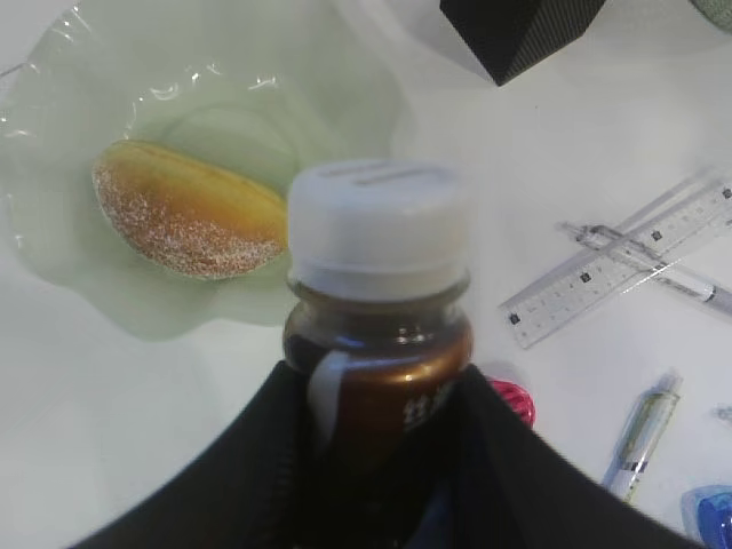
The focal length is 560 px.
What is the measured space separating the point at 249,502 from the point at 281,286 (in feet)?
0.91

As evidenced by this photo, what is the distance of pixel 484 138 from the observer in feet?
1.20

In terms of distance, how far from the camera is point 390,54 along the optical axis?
376 millimetres

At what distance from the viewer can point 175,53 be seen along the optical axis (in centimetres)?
34.7

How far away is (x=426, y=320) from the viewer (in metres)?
0.10

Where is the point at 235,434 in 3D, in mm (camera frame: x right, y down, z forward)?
(-21, 28, 90)

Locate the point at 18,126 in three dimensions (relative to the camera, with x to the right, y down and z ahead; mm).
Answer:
(-186, -69, 303)

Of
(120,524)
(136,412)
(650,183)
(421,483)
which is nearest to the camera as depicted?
(120,524)

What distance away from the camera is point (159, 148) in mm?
312

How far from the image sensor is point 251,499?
0.07 m

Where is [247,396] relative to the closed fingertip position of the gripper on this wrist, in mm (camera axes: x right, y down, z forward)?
(-73, 51, 213)

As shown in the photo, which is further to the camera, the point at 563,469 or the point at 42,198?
the point at 42,198

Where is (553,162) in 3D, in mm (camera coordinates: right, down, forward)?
(120, -60, 364)

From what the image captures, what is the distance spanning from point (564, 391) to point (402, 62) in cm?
23.3

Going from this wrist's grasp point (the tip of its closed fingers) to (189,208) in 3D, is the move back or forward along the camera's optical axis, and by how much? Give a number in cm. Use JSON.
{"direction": "forward", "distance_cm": 17.0}

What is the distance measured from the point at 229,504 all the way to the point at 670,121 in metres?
0.39

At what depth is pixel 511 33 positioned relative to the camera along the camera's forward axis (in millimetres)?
326

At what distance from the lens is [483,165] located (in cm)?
36.4

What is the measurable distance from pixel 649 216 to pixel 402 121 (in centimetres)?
16.7

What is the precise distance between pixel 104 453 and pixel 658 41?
1.430 feet

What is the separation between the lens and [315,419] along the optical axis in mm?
100

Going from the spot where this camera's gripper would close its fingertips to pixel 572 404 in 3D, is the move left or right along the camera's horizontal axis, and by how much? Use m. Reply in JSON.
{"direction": "right", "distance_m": 0.120}

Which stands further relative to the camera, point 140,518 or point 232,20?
point 232,20

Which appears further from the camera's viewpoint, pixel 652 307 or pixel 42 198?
pixel 652 307

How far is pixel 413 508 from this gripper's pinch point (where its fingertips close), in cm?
2.4

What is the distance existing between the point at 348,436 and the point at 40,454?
1.005 feet

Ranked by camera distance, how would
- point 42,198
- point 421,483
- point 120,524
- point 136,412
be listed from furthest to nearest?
point 136,412 > point 42,198 > point 421,483 > point 120,524
